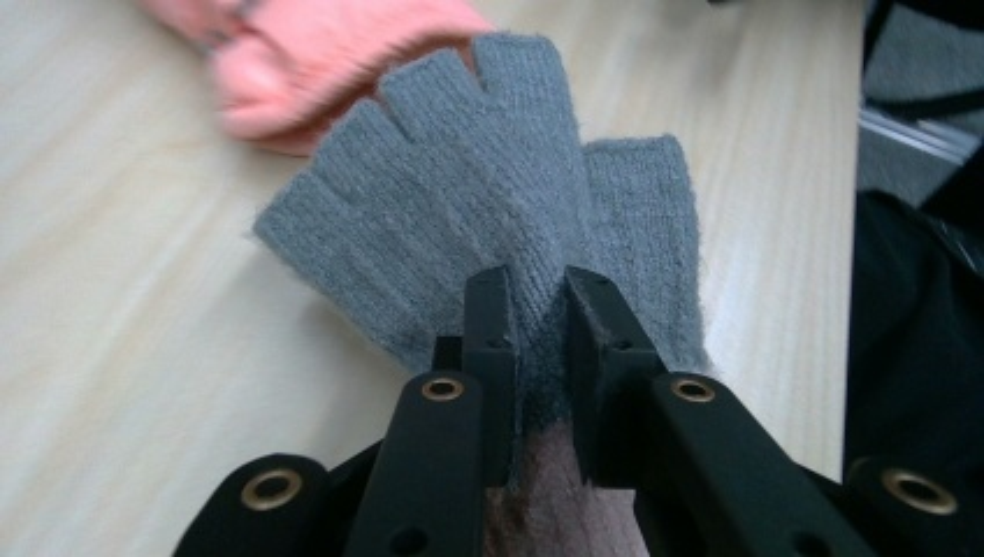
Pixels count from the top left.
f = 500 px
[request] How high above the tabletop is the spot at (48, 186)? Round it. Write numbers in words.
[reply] zero centimetres
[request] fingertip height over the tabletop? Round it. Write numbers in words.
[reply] five centimetres
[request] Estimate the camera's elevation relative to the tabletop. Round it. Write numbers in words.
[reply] sixteen centimetres
